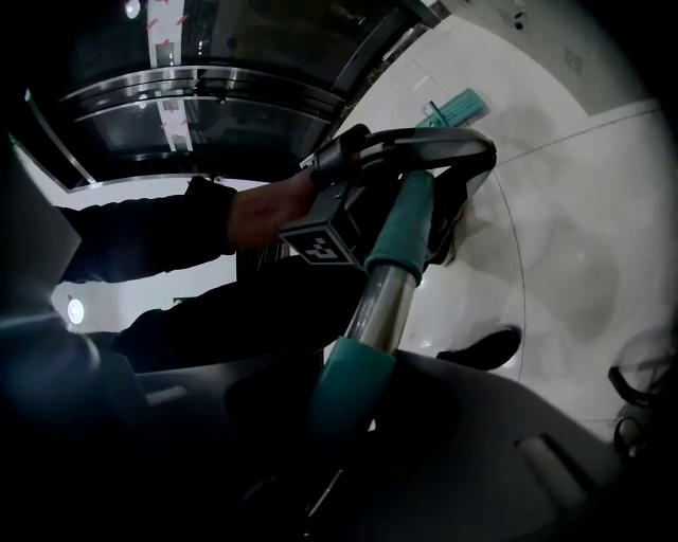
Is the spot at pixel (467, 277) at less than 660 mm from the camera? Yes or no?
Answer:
yes
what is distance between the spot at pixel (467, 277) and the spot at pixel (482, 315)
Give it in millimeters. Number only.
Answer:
132
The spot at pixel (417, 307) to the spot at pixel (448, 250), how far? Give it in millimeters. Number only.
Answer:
259
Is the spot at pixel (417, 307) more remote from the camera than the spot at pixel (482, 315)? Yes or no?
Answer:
yes
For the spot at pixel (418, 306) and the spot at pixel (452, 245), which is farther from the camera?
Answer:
spot at pixel (418, 306)
